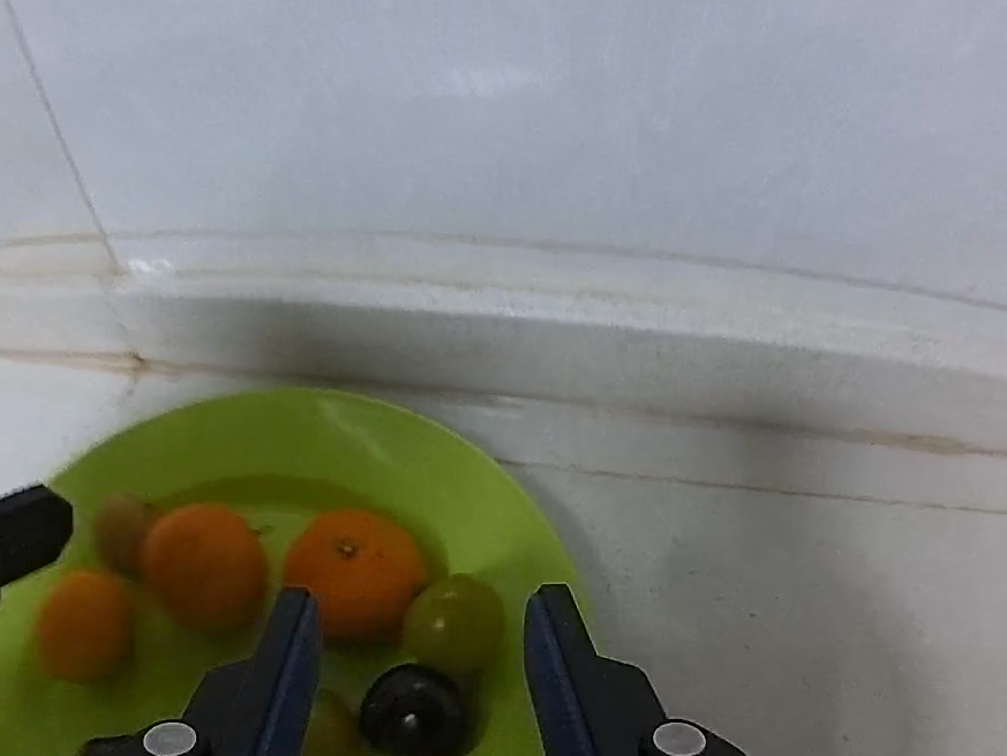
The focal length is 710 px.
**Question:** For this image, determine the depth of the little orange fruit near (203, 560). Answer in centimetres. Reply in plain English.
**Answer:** The little orange fruit near (203, 560) has a depth from the camera of 19.8 centimetres.

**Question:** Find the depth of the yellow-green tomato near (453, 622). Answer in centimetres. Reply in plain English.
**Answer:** The yellow-green tomato near (453, 622) appears at a camera distance of 18.0 centimetres.

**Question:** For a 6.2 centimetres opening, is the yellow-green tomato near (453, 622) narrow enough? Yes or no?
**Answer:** Yes

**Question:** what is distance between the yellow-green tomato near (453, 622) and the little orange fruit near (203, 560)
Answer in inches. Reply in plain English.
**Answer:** The distance from the yellow-green tomato near (453, 622) to the little orange fruit near (203, 560) is 3.0 inches.

